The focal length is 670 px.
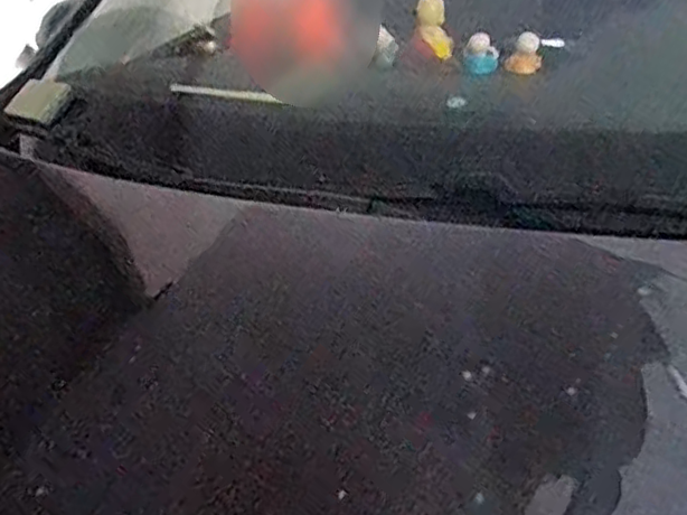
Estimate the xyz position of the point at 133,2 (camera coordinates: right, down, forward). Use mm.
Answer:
(-411, -499, 1311)

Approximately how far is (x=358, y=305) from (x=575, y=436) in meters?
0.190

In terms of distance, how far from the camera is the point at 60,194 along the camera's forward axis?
742 millimetres

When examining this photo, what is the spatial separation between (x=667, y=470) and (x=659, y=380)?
0.208ft

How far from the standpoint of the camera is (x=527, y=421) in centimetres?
38.7

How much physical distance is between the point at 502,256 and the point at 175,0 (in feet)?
3.794

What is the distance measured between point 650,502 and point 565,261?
0.202 metres

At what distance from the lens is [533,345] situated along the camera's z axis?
42.9cm

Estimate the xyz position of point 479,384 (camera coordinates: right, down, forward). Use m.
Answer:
(0.084, 0.078, 0.413)

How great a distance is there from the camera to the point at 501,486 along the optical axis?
35.9 cm

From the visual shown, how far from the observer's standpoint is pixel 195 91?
0.909 m

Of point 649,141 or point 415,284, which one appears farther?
point 649,141

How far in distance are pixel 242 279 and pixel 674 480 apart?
1.194 feet

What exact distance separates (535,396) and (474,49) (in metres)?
0.556

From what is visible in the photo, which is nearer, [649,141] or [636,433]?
[636,433]

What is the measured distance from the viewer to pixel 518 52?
0.801 m

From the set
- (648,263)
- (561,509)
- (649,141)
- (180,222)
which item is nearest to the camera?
(561,509)

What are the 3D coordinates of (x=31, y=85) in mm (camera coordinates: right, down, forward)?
(-509, -281, 1094)

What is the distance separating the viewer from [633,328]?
429 millimetres

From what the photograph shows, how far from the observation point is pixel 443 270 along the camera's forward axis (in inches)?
19.95

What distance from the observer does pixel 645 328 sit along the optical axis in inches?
16.83

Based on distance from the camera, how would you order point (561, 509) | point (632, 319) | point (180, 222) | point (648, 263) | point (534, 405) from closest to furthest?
point (561, 509), point (534, 405), point (632, 319), point (648, 263), point (180, 222)

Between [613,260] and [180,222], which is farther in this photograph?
[180,222]
